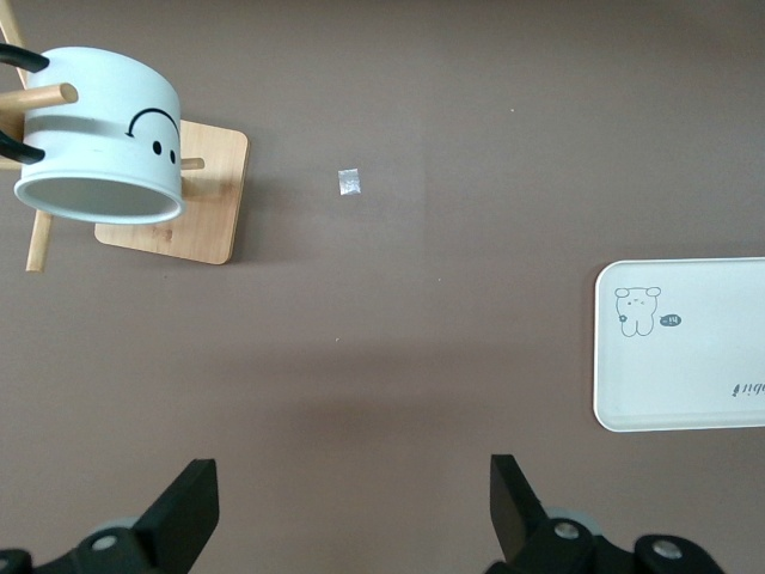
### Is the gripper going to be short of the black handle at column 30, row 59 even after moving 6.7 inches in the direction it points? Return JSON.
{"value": false}

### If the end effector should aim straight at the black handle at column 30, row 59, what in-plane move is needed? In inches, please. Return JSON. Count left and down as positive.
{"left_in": 8, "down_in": -7}

